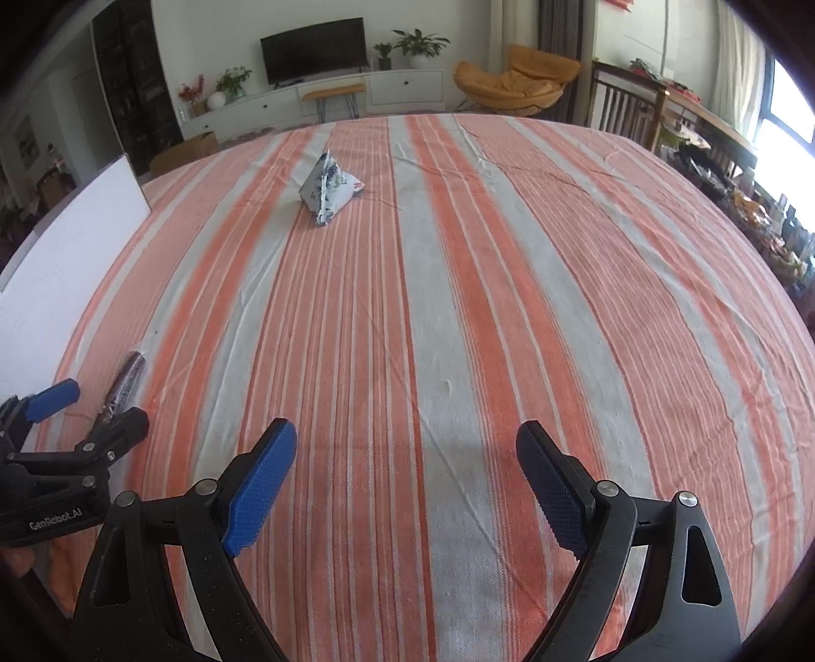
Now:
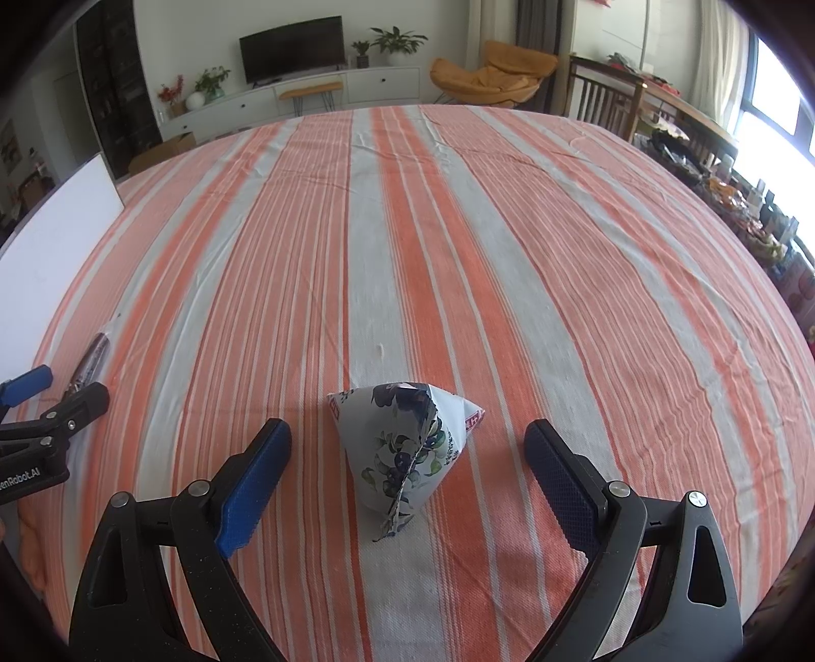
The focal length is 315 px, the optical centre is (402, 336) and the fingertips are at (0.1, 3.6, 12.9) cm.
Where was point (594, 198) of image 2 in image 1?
[634, 222]
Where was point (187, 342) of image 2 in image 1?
[237, 366]
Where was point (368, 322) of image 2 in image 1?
[433, 355]
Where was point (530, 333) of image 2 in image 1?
[585, 368]
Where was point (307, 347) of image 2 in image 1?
[373, 379]
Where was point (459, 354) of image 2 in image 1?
[522, 390]
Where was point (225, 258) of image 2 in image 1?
[272, 274]
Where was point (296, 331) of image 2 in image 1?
[359, 361]
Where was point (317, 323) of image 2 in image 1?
[380, 353]
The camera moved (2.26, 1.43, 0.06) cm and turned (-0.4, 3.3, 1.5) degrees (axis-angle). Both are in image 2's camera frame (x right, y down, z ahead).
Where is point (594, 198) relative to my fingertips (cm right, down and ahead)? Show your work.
In image 1: (634, 222)
Lens distortion: large, but it has little effect on this depth
With the camera's turn undone = (634, 222) rotated by (0.4, -3.3, -1.5) degrees = (605, 218)
Shift in y = 218 - 198 = 20 px
Pixels from centre = 218 - 336 = -118 px
Depth = (focal length × move down - pixels from centre × move ahead) / shift = (315 × 1.43 - (-118) × 0.06) / 20 = (450.45 - (-7.08)) / 20 = 457.53 / 20 = 22.9 cm
Right of the camera ≈ 17.5 cm
Down from the camera ≈ -12.7 cm
From the fingertips = (right, down, depth) - fingertips = (17.5, -12.7, 22.9) - (0.1, 3.6, 12.9) = (17.4, -16.3, 10.0) cm
Between the fingers? no
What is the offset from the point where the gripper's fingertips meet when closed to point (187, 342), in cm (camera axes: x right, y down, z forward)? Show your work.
In image 1: (237, 366)
Lens distortion: too large to triangulate
Estimated depth ≈ 14.4 cm
Right of the camera ≈ -11.9 cm
Down from the camera ≈ 0.3 cm
From the fingertips = (right, down, depth) - fingertips = (-11.9, 0.3, 14.4) - (0.1, 3.6, 12.9) = (-12.0, -3.3, 1.5) cm
Between the fingers? no
